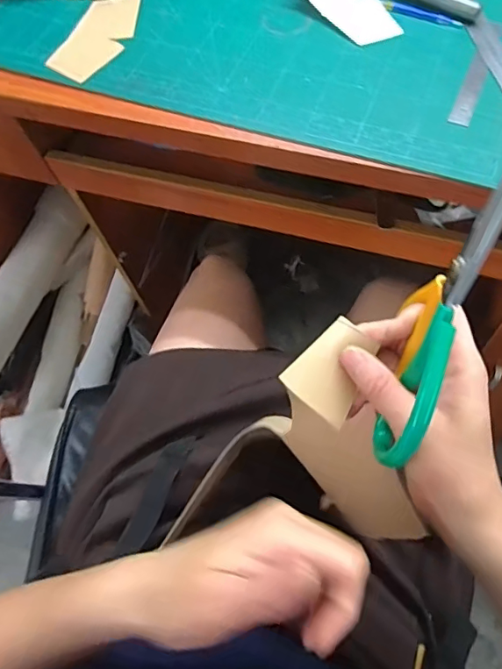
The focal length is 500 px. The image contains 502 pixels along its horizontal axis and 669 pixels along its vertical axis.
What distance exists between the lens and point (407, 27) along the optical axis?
51.2 centimetres

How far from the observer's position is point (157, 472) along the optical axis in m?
0.476

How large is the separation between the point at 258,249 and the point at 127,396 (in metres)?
0.726

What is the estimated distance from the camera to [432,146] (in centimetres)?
44.1

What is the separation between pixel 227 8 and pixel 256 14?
3.6cm

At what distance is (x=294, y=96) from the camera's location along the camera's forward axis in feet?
1.591

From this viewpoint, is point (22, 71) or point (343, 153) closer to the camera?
point (343, 153)

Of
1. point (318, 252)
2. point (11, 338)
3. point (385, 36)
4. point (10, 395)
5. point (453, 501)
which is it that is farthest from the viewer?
point (318, 252)

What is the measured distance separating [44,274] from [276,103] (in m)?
0.628

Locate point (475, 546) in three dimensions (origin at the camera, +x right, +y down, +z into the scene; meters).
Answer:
(0.122, 0.115, 0.262)

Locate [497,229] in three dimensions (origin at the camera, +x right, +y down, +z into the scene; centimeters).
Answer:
(11.3, -4.9, 21.4)

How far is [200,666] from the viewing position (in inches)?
12.27

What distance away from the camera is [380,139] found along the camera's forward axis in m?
0.450

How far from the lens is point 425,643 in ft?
1.361

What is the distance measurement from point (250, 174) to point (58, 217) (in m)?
0.513

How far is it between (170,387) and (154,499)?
5.93 inches

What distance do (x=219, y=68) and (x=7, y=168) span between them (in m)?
0.320

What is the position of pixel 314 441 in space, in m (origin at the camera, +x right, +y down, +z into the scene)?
(0.049, 0.078, 0.367)

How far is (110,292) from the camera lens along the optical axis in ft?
3.244

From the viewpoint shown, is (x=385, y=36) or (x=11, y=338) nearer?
(x=385, y=36)

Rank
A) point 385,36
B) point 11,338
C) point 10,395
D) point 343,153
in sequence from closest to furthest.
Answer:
point 343,153 < point 385,36 < point 11,338 < point 10,395

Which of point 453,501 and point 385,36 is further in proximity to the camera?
point 385,36

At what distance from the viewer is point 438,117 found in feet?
1.497
